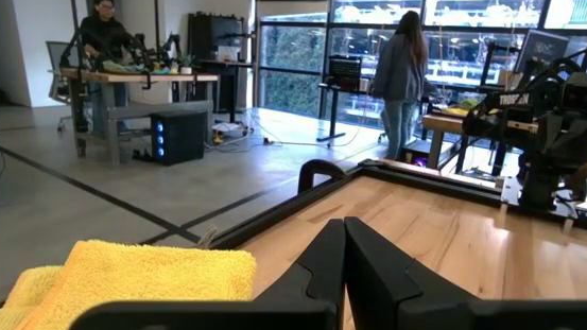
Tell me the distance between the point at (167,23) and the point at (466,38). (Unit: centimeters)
364.1 cm

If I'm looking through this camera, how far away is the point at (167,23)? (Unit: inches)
Its depth is about 175.1 in.

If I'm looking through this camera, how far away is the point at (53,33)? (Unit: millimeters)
Depth: 4828 mm.

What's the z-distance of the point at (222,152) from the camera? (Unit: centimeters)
Estimated at 399.3 cm.

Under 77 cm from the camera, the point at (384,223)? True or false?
true

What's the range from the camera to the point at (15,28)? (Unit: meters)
The depth is 4.542 m.

